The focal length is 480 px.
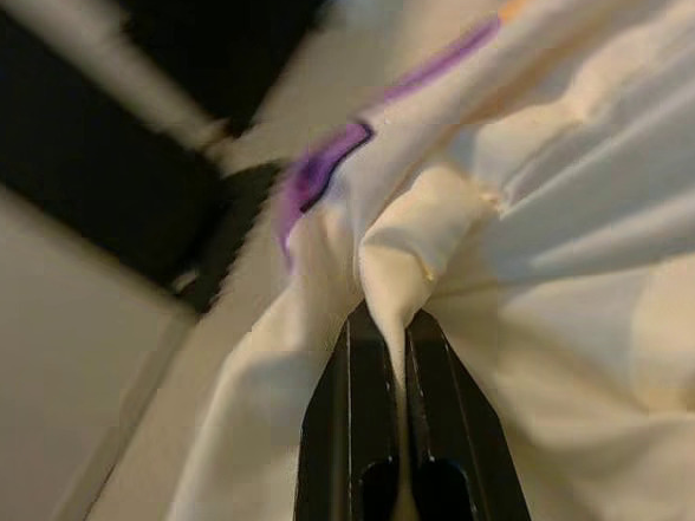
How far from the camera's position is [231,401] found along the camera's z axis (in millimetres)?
93

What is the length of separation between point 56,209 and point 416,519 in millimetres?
984

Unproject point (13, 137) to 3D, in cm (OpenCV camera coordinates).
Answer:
(-59.3, -21.8, 84.5)

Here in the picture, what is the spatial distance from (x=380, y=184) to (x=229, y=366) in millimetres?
51

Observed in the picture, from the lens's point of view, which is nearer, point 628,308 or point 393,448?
point 393,448

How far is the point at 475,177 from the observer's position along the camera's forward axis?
0.111 m

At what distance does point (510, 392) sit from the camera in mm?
95

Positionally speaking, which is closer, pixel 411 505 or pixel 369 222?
pixel 411 505

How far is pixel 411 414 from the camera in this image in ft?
0.248

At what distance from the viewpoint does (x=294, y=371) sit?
9.5 cm

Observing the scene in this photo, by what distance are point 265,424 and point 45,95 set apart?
1.010m

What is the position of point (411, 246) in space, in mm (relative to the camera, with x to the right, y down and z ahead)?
(13, -3, 100)

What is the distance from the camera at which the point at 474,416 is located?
74mm

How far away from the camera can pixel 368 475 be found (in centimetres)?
6.7

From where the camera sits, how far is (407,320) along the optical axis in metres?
0.088

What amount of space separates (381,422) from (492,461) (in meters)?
0.016

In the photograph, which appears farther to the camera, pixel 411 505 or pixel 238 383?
pixel 238 383

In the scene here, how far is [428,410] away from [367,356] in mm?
14

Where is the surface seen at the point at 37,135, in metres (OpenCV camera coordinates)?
(-0.565, -0.228, 0.866)

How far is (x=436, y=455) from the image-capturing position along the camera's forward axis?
6.8cm

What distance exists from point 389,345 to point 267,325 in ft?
0.095
